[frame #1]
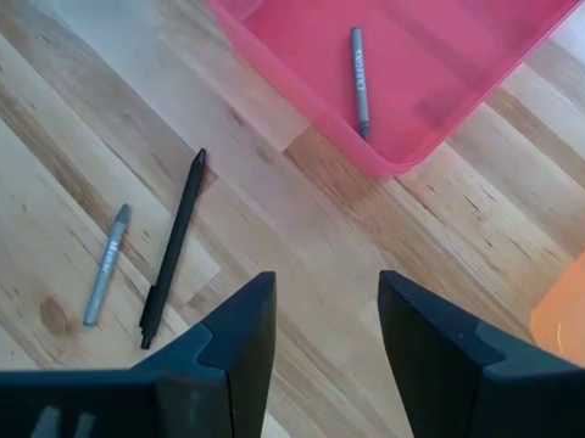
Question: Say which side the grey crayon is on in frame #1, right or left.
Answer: Left

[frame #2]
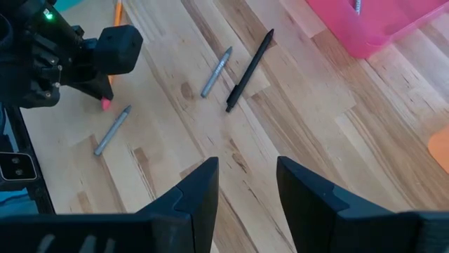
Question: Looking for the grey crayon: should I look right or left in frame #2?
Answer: Left

